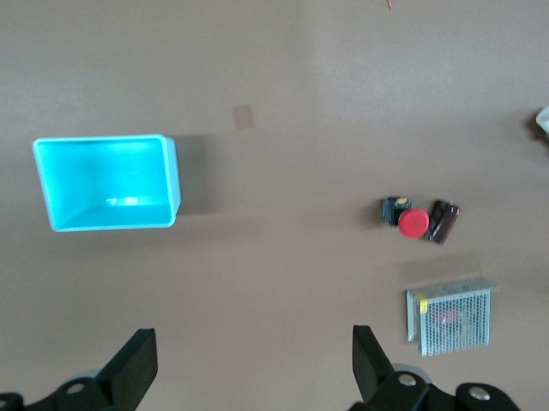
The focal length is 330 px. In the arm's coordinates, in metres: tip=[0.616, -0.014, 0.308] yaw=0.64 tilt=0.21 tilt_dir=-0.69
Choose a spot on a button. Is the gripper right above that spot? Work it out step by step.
Button: pixel (412, 222)
Spot straight below the gripper: (258, 190)
Error right in the picture ≈ 0.190 m
Error up in the picture ≈ -0.029 m
Picture right, in the arm's axes = (cos(yaw), sin(yaw)) = (cos(0.64), sin(0.64)) = (0.802, 0.597)
Picture up, in the arm's axes = (-sin(yaw), cos(yaw)) = (-0.597, 0.802)
Move = error right × picture right + error up × picture up = 0.190 × (0.802, 0.597) + (-0.029) × (-0.597, 0.802) = (0.170, 0.090) m
New position = tip + move = (0.616, -0.014) + (0.170, 0.090) = (0.786, 0.076) m
Length of the move = √(0.170² + 0.090²) = 0.192 m
Lined up (within 0.02 m)? 0.192 ≥ 0.02, so no
